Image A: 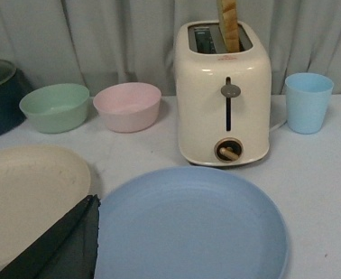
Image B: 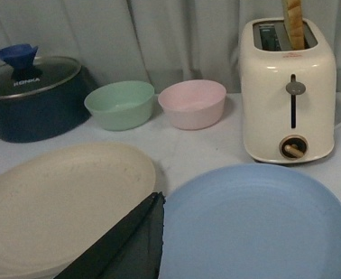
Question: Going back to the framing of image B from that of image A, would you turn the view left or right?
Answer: left

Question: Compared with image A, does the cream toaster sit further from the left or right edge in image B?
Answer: left

